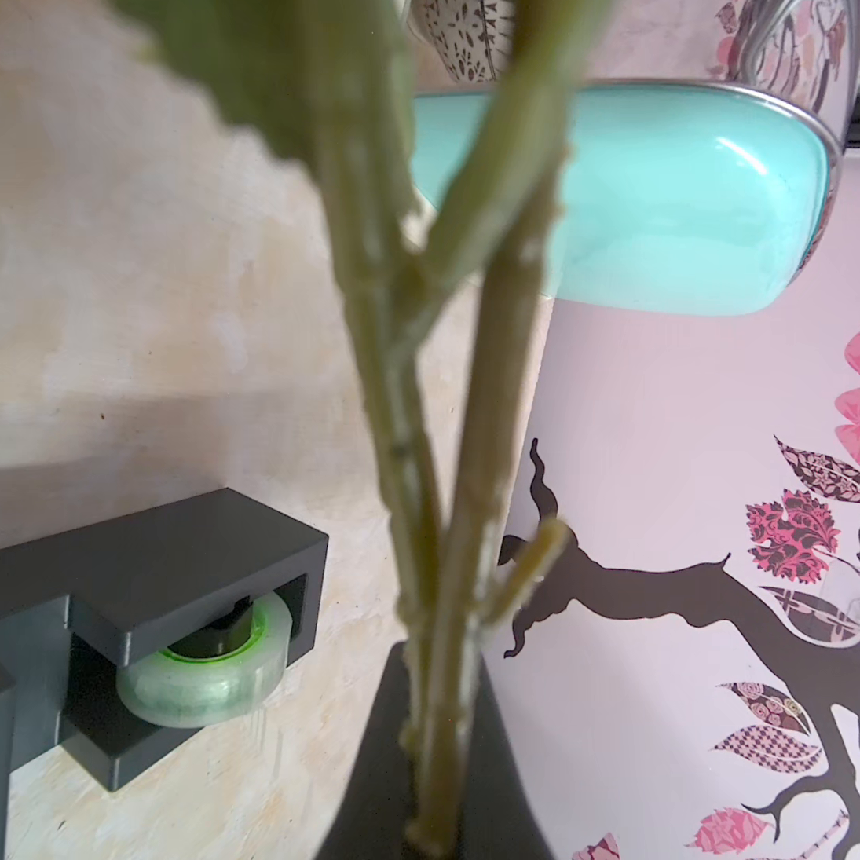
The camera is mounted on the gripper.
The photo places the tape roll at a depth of 14 centimetres.
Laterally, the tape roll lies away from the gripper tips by 7 centimetres to the left.
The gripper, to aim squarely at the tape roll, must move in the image down.
